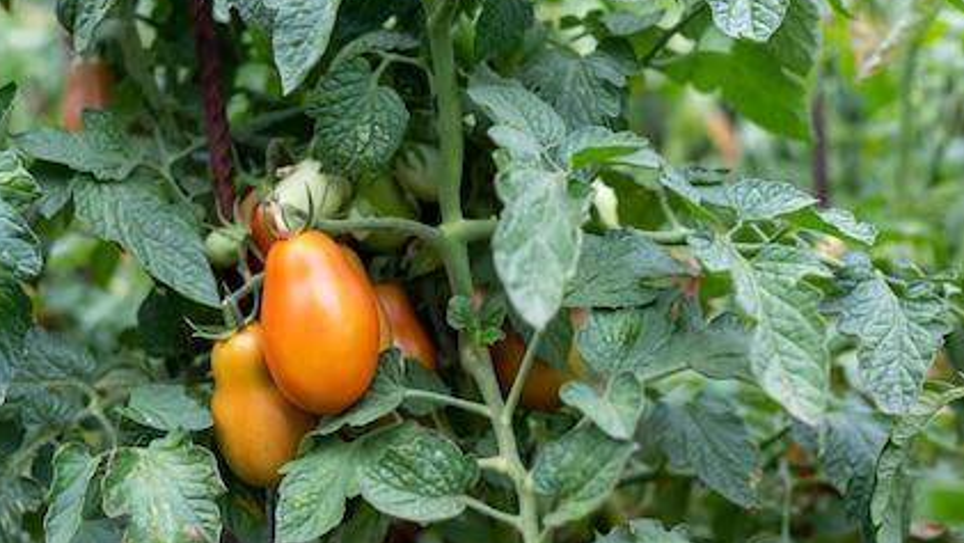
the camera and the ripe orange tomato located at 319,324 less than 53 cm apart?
no

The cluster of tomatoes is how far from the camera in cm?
about 80.2 cm

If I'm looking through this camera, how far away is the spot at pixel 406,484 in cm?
about 77.6 cm

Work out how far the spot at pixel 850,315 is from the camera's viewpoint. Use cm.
about 81.3 cm

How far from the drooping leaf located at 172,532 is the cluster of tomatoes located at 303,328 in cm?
about 9.5 cm

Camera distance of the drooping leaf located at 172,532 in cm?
about 78.8 cm

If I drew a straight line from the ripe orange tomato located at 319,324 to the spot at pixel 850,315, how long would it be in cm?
about 21.5 cm

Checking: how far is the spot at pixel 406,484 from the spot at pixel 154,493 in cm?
about 10.3 cm

